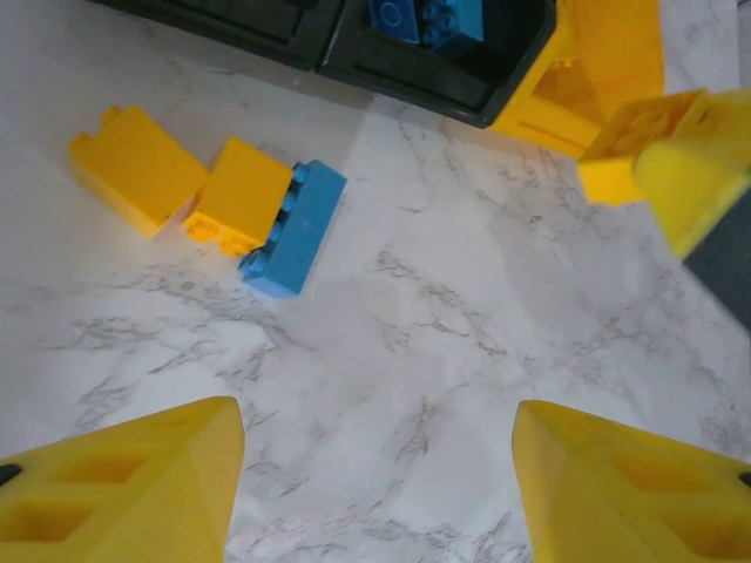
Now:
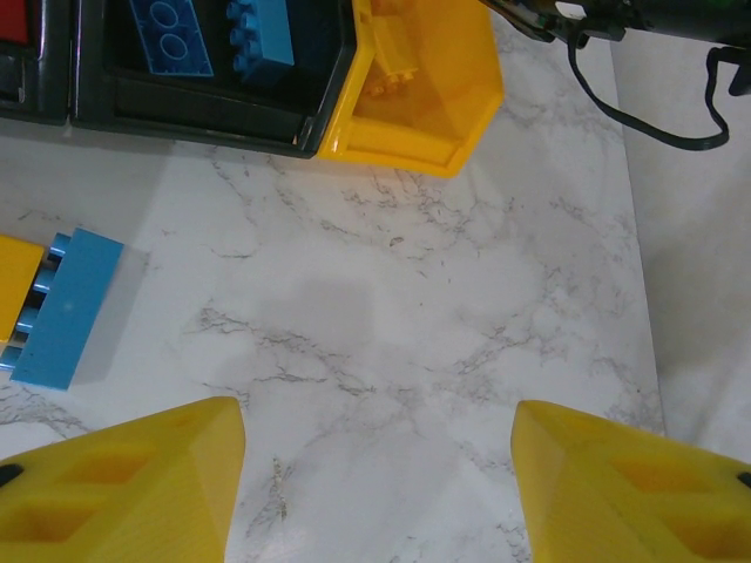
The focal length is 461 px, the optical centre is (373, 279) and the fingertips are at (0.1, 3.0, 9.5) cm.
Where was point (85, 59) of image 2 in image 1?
[346, 15]
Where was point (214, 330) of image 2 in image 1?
[387, 272]
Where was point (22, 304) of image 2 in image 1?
[275, 216]
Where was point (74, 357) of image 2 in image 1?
[306, 268]
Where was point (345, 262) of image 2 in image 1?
[493, 230]
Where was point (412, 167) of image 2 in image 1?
[565, 150]
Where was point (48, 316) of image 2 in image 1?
[291, 229]
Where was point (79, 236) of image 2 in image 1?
[316, 167]
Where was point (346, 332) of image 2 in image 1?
[488, 295]
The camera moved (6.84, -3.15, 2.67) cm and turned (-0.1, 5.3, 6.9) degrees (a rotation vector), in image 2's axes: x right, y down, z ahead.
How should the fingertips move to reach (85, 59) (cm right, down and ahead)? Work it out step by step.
Match in image 1: (346, 15)
Lens distortion: small
With the camera's turn undone = (346, 15) rotated by (0.1, -5.3, -6.9) degrees = (271, 18)
Disparity in x = 271 − 85 = 186 px
Pixels from centre = 271 − 373 = -102 px
Depth = (focal length × move right − pixels from centre × move ahead) / disparity = (461 × 6.84 − (-102) × 2.67) / 186 = (3153.24 − (-272.34)) / 186 = 3425.58 / 186 = 18.4 cm
Right of the camera ≈ -11.7 cm
Down from the camera ≈ -8.9 cm
Offset = (right, down, depth) − fingertips = (-11.7, -8.9, 18.4) − (0.1, 3.0, 9.5) = (-11.8, -11.9, 8.9) cm
Would closing now pinch that exact spot? no
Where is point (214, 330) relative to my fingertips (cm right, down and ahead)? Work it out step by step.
Match in image 1: (387, 272)
Lens distortion: small
With the camera's turn undone = (387, 272) rotated by (0.1, -5.3, -6.9) degrees = (343, 272)
Disparity in x = 343 − 214 = 129 px
Pixels from centre = 343 − 373 = -30 px
Depth = (focal length × move right − pixels from centre × move ahead) / disparity = (461 × 6.84 − (-30) × 2.67) / 129 = (3153.24 − (-80.1)) / 129 = 3233.34 / 129 = 25.1 cm
Right of the camera = (x − centre x) × depth / focal length = (214 − 373) × 25.1 / 461 = -8.7 cm
Down from the camera = (y − centre y) × depth / focal length = (330 − 279) × 25.1 / 461 = 2.8 cm
Offset = (right, down, depth) − fingertips = (-8.7, 2.8, 25.1) − (0.1, 3.0, 9.5) = (-8.8, -0.2, 15.6) cm
Would closing now pinch that exact spot? no
